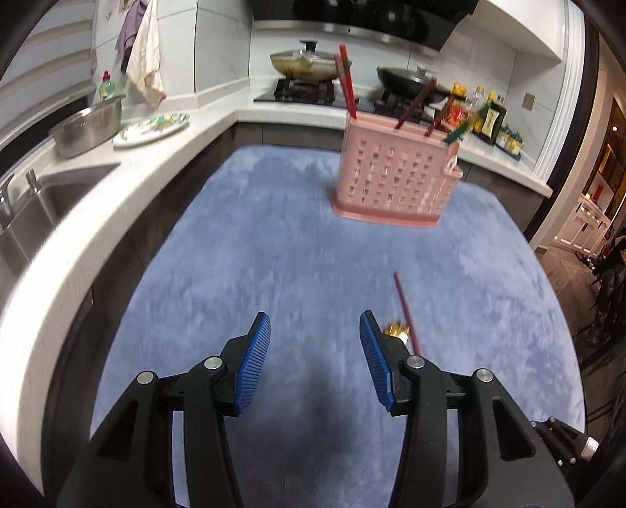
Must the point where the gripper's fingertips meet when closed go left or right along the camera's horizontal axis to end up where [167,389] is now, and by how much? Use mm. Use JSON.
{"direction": "left", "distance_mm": 52}

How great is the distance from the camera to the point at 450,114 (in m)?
0.89

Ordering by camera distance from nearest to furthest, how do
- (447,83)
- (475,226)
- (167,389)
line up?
(167,389)
(475,226)
(447,83)

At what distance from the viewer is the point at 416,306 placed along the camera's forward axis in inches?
10.26

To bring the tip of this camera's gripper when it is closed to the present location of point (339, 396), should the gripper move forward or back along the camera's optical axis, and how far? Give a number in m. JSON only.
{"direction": "forward", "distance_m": 0.056}

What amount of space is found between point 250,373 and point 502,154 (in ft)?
4.13

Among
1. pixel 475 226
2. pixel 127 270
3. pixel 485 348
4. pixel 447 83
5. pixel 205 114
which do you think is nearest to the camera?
pixel 485 348

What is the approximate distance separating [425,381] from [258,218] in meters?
0.31

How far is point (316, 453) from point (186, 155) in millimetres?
496

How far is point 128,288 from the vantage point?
28.7 cm

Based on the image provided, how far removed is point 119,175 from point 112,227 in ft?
0.43

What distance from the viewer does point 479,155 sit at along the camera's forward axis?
63.2cm

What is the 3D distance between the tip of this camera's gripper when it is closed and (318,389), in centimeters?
10.5

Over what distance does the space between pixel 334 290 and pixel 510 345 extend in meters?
0.26

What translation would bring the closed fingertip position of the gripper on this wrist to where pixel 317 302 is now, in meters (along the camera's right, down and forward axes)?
(0.005, 0.017, 0.123)

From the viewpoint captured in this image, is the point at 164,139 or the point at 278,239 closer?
the point at 278,239

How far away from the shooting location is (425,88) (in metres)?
0.21

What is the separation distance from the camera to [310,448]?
5.95 inches

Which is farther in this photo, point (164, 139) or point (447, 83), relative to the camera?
point (447, 83)

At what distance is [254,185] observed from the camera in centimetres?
39.6

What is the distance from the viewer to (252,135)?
665 mm

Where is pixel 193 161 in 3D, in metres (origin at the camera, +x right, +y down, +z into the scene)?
(-0.253, -0.194, 0.435)

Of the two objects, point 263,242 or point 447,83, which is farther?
point 447,83

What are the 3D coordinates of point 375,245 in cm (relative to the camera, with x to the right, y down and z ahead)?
(8.5, -1.1, 32.3)

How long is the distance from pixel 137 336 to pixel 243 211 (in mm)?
229

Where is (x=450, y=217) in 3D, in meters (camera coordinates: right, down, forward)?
(0.262, -0.070, 0.402)

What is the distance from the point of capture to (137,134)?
41.3 cm
